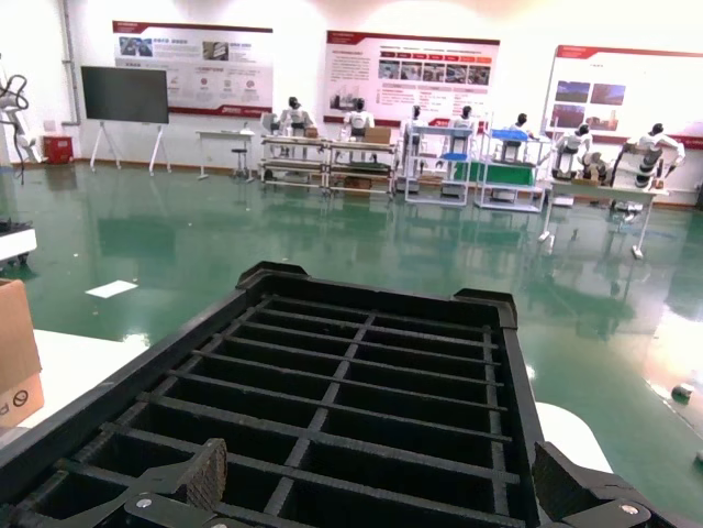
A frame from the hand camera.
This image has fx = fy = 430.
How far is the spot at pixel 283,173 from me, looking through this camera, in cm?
Depth: 625.0 cm.
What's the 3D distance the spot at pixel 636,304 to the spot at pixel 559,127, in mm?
Best guess: 3598 mm.
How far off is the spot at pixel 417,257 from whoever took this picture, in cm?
The depth is 369.0 cm.
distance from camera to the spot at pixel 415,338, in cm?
About 50.2 cm.
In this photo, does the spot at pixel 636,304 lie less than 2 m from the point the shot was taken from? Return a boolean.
False
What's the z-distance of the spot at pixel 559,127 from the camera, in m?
5.863 m, roughly.
